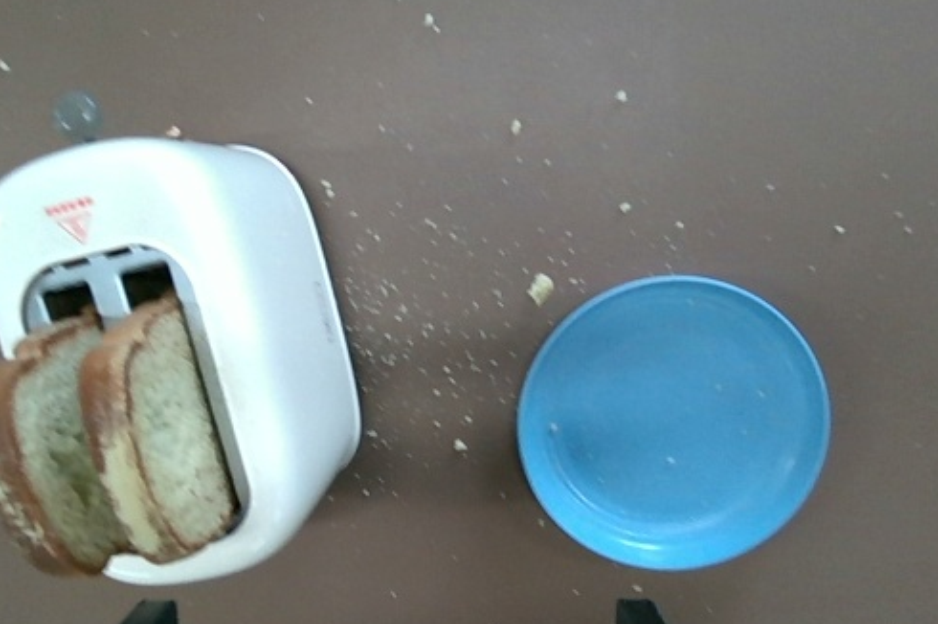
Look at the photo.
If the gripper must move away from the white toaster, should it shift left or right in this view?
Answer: Right
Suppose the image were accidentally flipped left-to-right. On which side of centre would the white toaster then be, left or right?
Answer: Right
